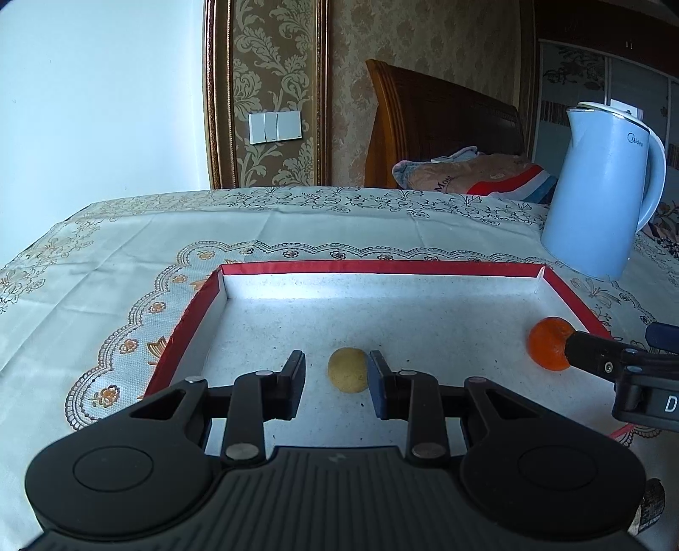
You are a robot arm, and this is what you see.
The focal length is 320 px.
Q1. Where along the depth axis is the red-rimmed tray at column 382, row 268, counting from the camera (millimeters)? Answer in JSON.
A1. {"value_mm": 271}

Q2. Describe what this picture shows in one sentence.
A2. A black gripper reaches toward a white tray with a red rim holding a tan round object and an orange round object, on a cloth-covered table with a blue kettle, with a bed in the background.

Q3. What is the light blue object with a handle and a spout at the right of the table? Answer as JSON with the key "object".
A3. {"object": "kettle"}

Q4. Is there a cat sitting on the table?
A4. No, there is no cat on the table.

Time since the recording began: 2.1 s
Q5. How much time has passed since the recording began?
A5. 2.1 seconds have passed since the recording began.

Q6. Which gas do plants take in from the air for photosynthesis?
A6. Carbon dioxide

